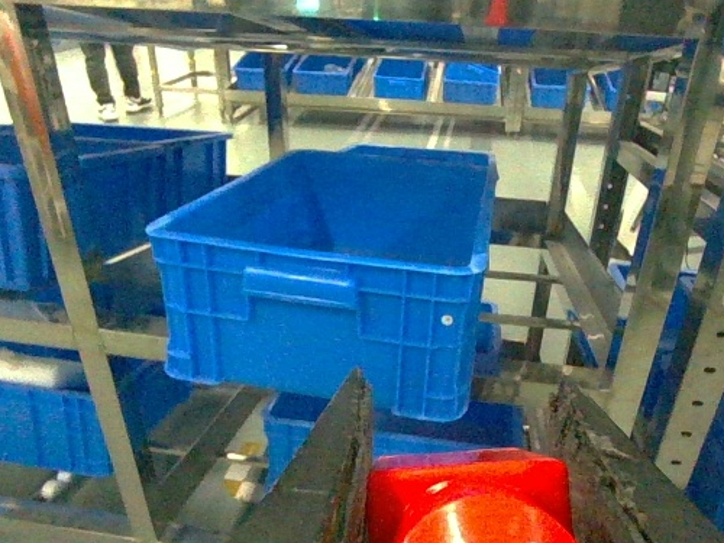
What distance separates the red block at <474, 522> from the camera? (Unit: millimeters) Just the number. 72
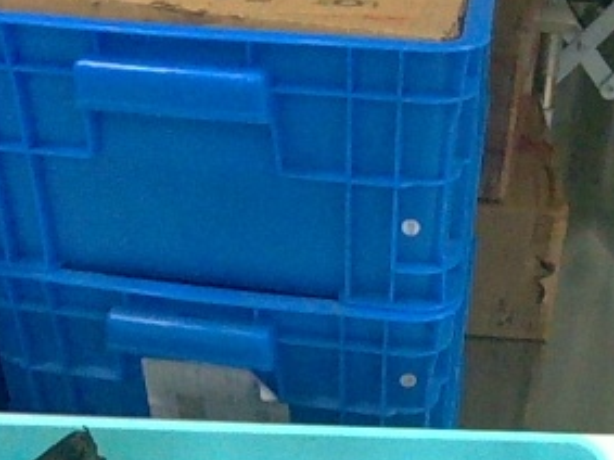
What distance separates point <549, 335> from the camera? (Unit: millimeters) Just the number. 994
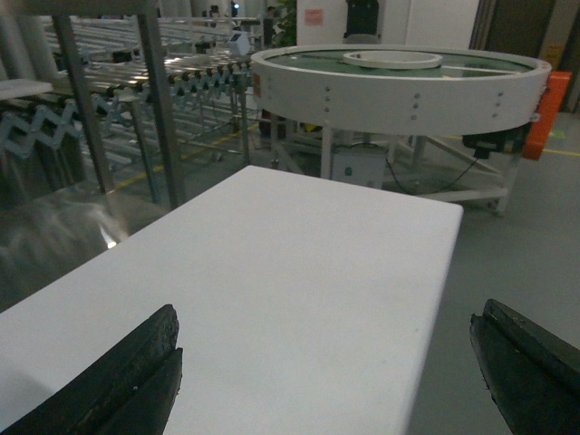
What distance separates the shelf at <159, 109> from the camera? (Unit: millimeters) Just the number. 1029
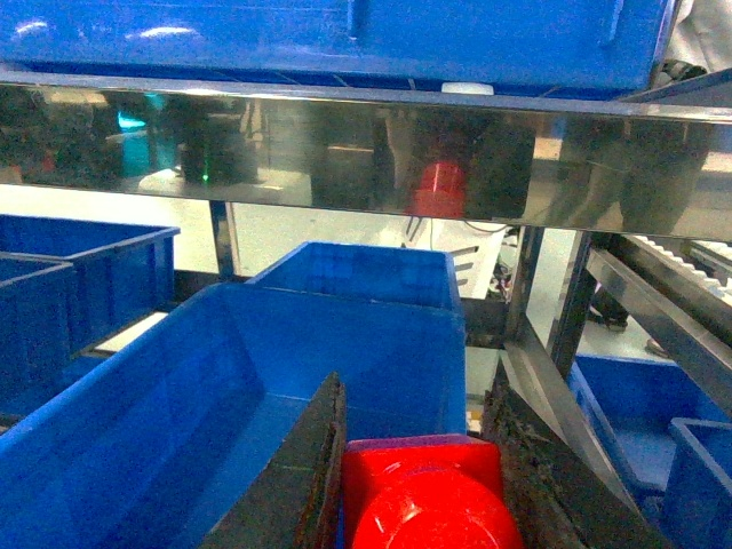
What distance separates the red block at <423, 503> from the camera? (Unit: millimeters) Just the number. 69
